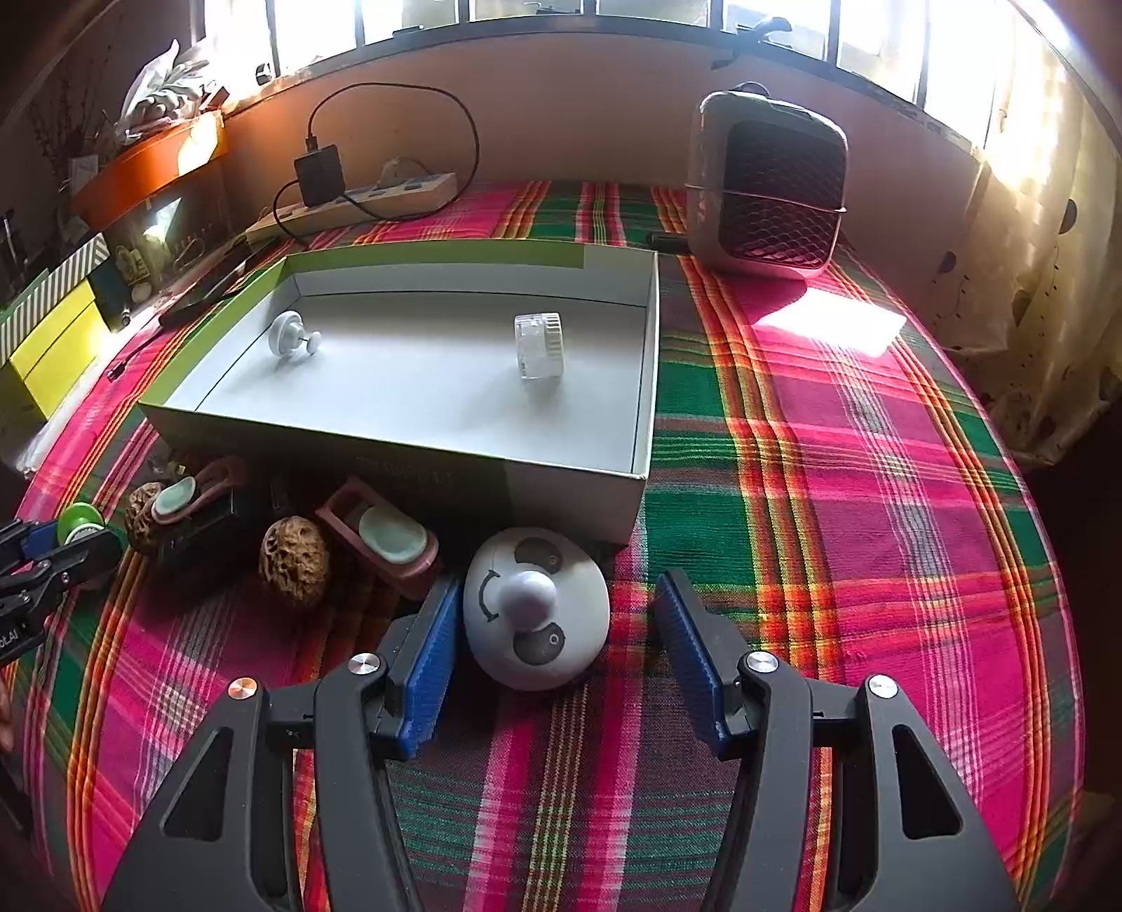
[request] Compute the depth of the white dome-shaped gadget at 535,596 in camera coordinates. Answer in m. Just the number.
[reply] 0.099
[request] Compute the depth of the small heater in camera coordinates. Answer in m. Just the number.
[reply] 0.191
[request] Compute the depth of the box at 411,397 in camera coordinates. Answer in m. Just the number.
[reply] 0.179
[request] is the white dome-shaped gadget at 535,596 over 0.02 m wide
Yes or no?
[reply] Yes.
